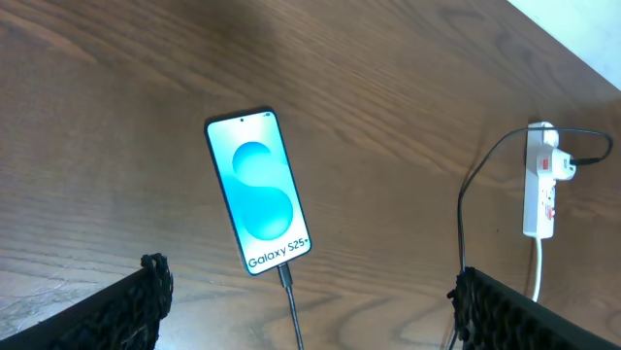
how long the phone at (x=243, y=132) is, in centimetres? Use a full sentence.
At full length, the phone at (x=243, y=132) measures close to 16.1 centimetres.
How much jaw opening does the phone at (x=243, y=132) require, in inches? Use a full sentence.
The phone at (x=243, y=132) measures 2.9 inches across.
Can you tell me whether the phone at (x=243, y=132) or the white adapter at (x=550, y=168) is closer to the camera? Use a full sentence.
Between the white adapter at (x=550, y=168) and the phone at (x=243, y=132), the nearer to the camera turns out to be the phone.
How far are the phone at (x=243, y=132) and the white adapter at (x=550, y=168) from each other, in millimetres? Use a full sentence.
The direct distance between the phone at (x=243, y=132) and the white adapter at (x=550, y=168) works out to 501 millimetres.
